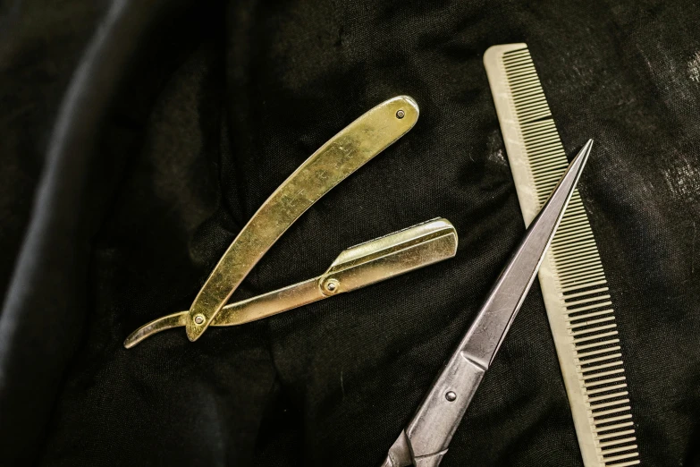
Quick question, how long is the scissor blade located at <521, 270>? 10.2 cm
Grasp planning: width of the scissor blade located at <521, 270>? 1.2 cm
How long is the brass straight razor located at <333, 278> please? 14.5 cm
